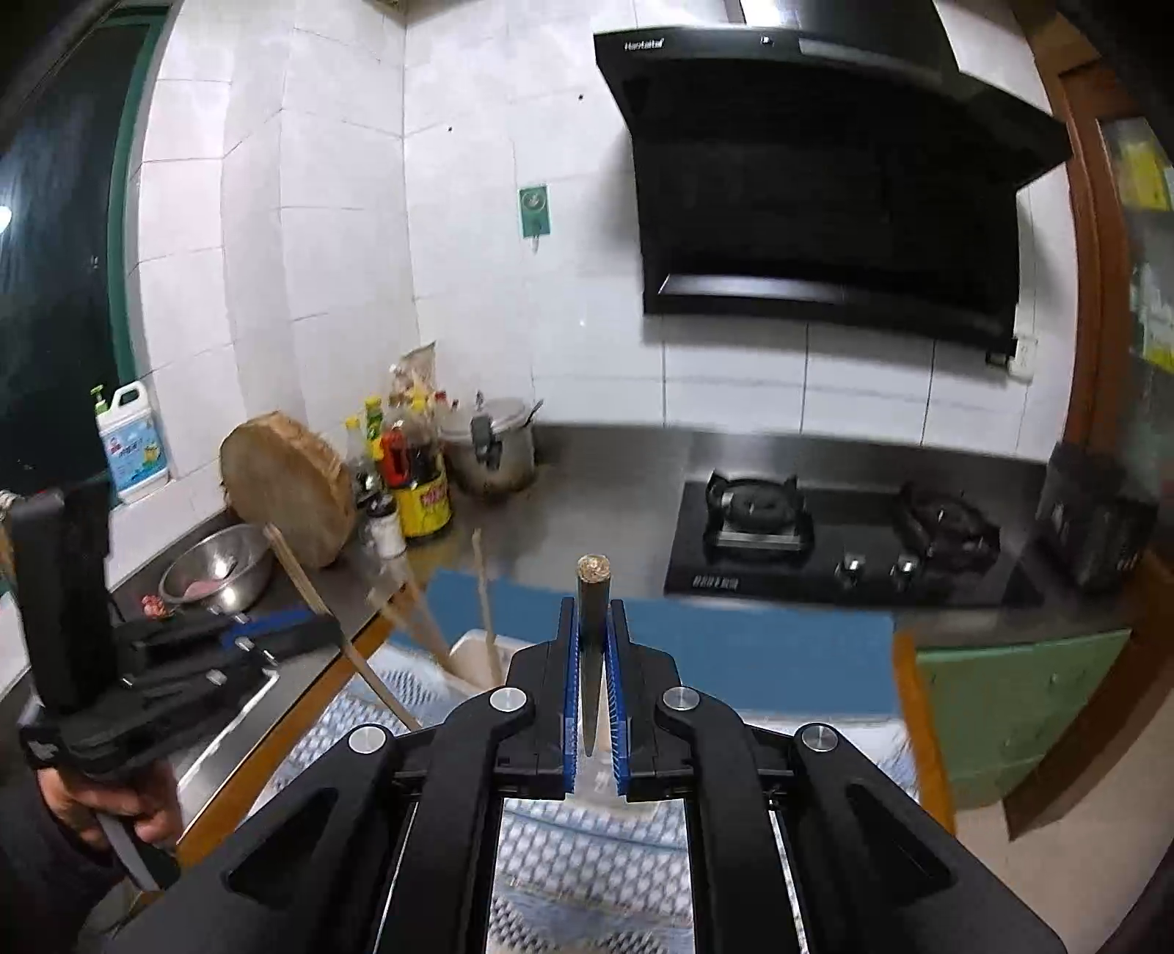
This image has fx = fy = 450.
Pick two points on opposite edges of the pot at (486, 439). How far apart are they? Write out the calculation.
Actual span ≈ 22.3 cm
Edges: (482, 495), (490, 400)
Span in pixels = √((490 − 482)² + (495 − 400)²) = 95 px
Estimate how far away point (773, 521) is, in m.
0.77
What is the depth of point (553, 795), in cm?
6.6
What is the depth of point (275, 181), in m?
0.57
